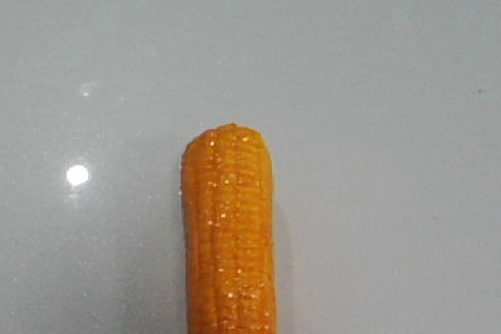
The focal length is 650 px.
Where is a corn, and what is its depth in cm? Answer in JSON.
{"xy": [228, 184], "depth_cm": 29.3}
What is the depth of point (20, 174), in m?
0.35
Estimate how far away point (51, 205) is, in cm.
34.2
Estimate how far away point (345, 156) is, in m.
0.35
